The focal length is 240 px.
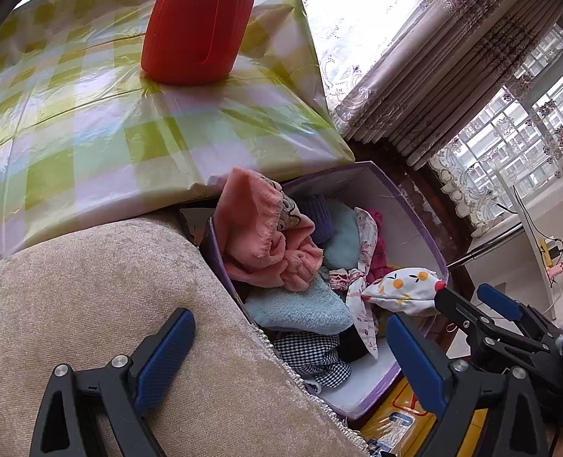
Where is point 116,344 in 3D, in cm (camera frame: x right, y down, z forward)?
(-7.0, 4.7, 7.6)

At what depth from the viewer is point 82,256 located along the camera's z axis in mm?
99

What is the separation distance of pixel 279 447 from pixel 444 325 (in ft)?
4.68

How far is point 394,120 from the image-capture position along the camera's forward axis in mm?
1282

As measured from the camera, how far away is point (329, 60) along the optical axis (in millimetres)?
947

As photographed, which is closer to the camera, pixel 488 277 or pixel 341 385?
pixel 341 385

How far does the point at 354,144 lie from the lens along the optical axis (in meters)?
1.54

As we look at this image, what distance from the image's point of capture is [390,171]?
1644mm

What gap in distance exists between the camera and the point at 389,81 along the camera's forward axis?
0.94 m

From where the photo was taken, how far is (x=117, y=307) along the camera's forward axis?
87 mm

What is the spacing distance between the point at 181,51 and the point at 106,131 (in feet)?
0.41

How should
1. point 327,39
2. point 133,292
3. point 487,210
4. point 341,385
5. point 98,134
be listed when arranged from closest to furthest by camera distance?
point 133,292 → point 98,134 → point 341,385 → point 327,39 → point 487,210

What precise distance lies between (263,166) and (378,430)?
81.5 cm

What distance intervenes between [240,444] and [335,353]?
22.4 cm

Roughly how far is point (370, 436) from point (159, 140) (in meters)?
0.88

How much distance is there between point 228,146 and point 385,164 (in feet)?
5.50

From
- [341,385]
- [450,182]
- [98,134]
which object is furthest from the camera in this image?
[450,182]

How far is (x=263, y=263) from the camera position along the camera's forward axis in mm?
213

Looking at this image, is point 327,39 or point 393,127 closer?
point 327,39

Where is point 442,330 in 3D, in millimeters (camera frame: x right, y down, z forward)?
(889, 553, 1042)

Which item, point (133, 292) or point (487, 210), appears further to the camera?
point (487, 210)

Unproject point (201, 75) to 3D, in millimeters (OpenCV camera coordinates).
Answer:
(-101, -192, 248)

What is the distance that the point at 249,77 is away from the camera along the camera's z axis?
1.036 feet
